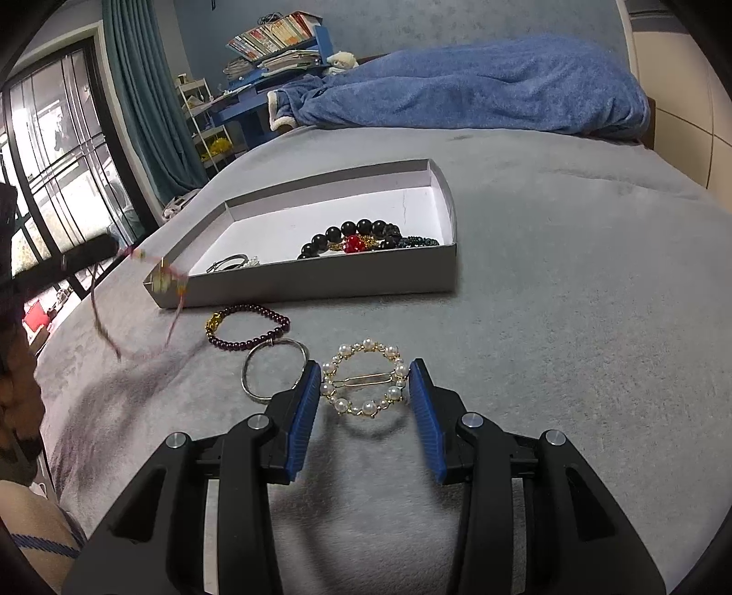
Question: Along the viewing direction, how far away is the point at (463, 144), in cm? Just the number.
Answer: 47.2

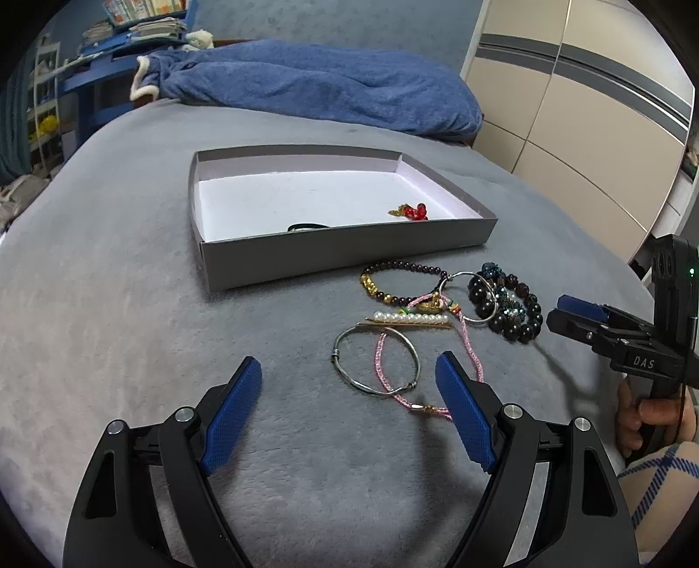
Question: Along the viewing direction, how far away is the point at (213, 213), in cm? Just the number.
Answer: 21.2

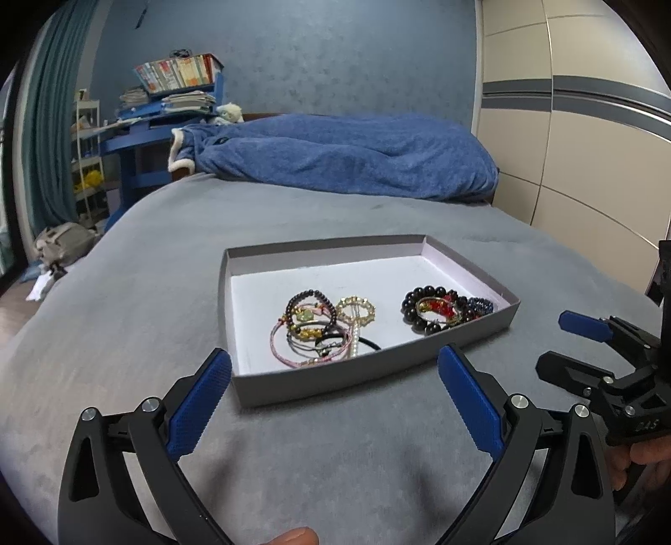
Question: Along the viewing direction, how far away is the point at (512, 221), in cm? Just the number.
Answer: 79.4

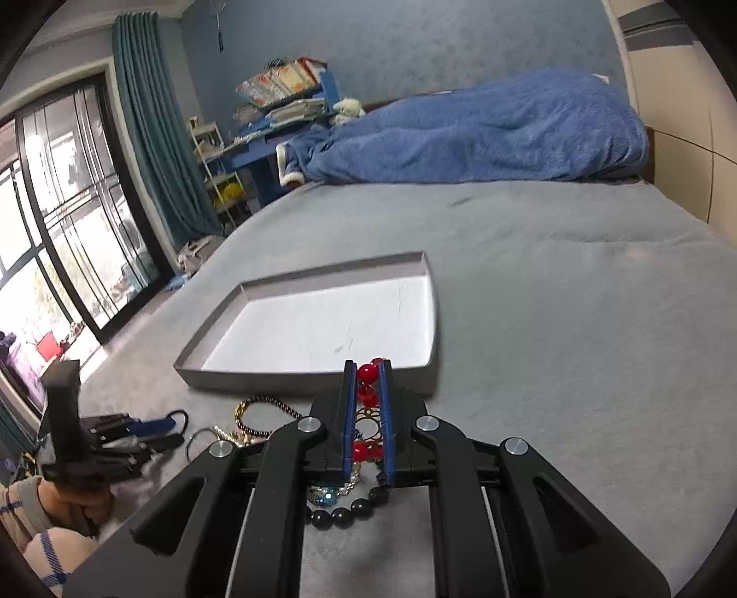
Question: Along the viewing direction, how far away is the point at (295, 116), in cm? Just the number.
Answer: 113.3

